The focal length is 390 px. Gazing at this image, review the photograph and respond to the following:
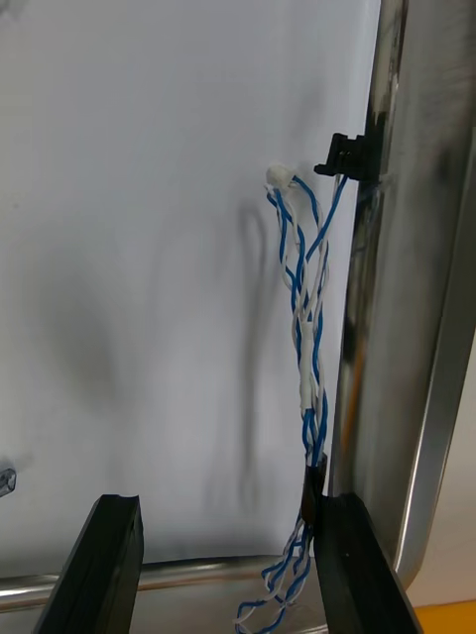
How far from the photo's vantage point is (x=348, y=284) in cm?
12.7

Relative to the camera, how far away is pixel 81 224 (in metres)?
0.108

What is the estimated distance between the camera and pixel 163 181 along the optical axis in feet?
0.353

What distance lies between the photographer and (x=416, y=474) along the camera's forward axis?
4.65 inches

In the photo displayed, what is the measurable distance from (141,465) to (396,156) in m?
0.126

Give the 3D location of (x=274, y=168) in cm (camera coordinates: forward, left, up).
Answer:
(11.1, -1.3, 4.2)

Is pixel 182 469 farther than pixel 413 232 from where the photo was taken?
Yes

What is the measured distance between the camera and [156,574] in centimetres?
14.5

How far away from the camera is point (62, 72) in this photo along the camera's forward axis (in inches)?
3.77

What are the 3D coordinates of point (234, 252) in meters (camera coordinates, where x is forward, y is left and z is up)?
(0.117, -0.002, 0.019)

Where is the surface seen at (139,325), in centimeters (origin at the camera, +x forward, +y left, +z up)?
(11.9, 2.7, -0.3)

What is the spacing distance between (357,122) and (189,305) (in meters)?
0.072

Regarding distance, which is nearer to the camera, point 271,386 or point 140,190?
point 140,190

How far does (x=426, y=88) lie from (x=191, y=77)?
59 mm

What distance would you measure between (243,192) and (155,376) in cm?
6.3

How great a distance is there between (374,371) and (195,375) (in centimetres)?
5.8

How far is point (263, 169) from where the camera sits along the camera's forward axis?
11.1 centimetres

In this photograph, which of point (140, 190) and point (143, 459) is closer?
point (140, 190)

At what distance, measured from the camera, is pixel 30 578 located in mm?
141

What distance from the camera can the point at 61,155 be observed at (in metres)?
0.101

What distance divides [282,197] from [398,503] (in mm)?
103
